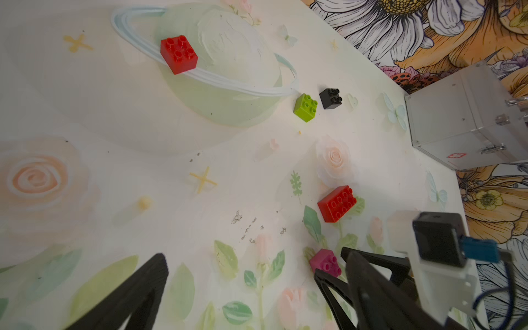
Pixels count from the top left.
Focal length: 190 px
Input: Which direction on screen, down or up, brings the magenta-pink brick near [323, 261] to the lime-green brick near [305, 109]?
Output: up
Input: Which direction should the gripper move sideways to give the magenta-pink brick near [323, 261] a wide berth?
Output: left
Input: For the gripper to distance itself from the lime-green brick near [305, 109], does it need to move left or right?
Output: left
